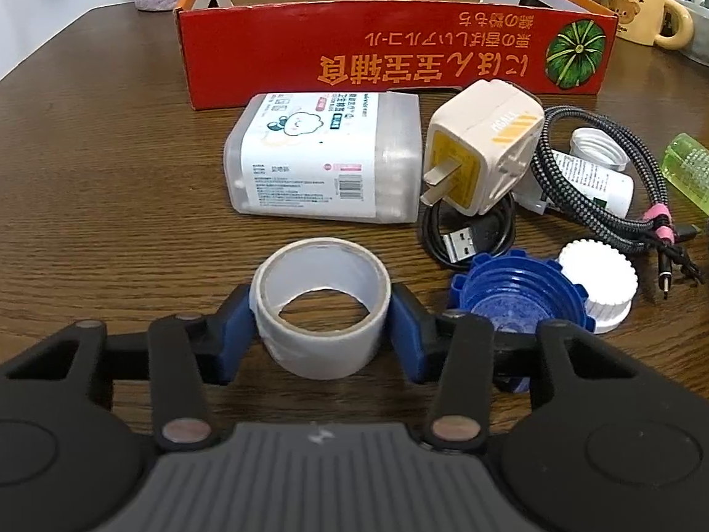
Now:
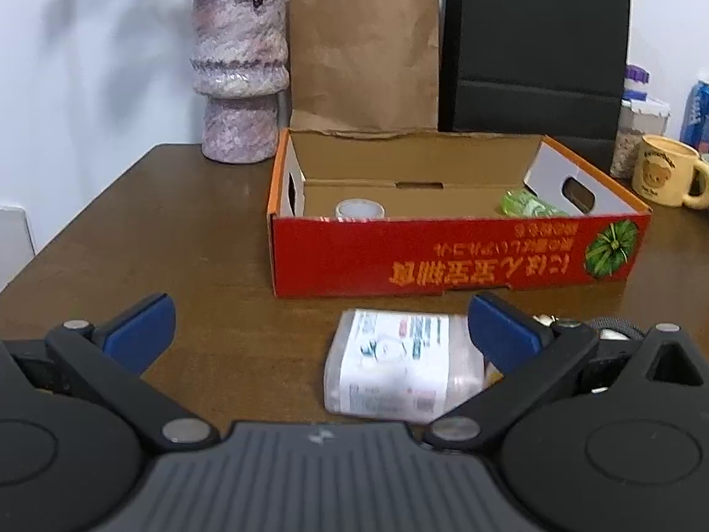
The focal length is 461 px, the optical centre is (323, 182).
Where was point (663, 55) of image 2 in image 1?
out of view
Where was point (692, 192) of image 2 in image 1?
[664, 32]
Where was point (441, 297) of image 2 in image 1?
hidden
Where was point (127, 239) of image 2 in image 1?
[49, 86]
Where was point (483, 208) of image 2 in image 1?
hidden
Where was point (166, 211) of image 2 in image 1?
[92, 56]
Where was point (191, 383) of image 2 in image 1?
[91, 201]
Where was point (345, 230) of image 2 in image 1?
[260, 17]
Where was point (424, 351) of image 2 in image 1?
[345, 123]
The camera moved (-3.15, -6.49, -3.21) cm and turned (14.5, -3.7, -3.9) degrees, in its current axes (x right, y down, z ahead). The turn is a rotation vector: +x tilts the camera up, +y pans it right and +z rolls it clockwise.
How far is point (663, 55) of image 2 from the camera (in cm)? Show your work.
Match in image 1: out of view, so can't triangulate
Depth by eye ≈ 62.5 cm
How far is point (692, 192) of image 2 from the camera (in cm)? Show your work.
Match in image 1: (664, 32)
Lens distortion: too large to triangulate
Depth by eye ≈ 51.1 cm
